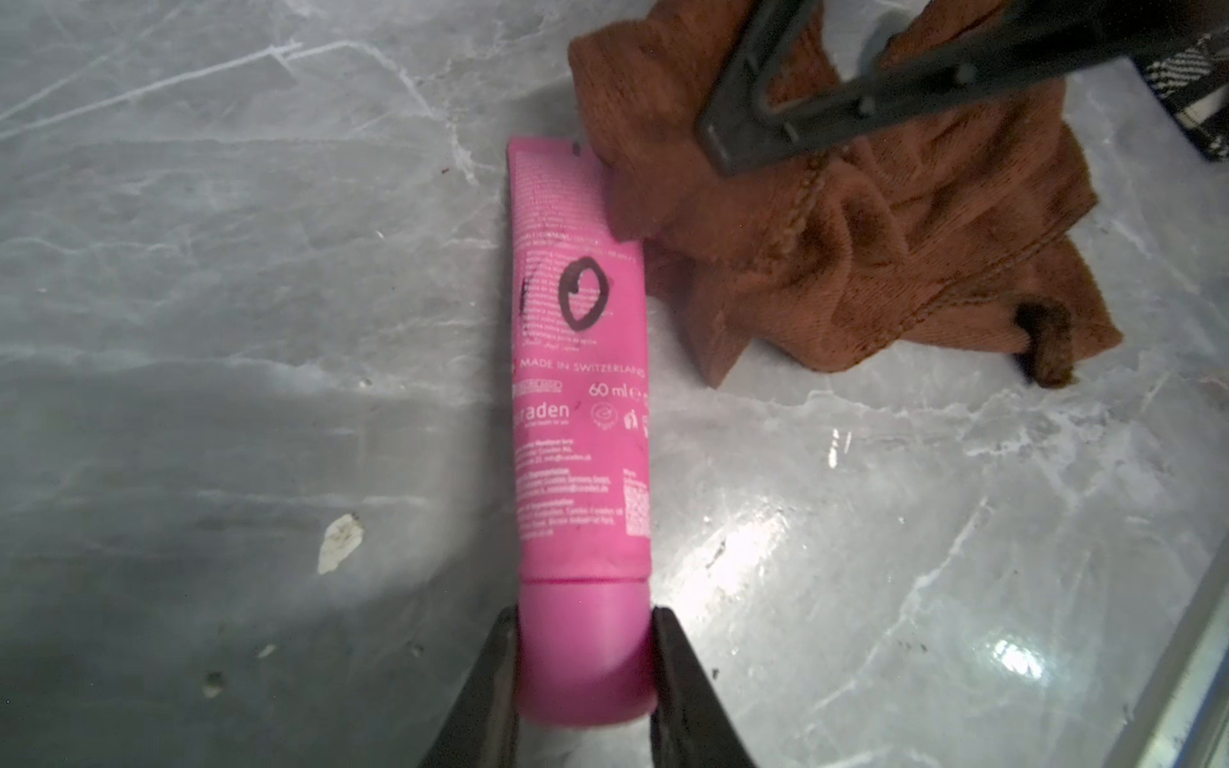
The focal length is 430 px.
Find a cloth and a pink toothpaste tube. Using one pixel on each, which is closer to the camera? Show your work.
Cloth: at (863, 253), depth ≈ 14.5 cm
Pink toothpaste tube: at (579, 400), depth ≈ 10.1 cm
Compare the depths: 10.1 < 14.5
Closer: pink toothpaste tube
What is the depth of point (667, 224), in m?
0.113
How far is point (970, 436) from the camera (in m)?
0.154
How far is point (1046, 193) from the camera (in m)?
0.167
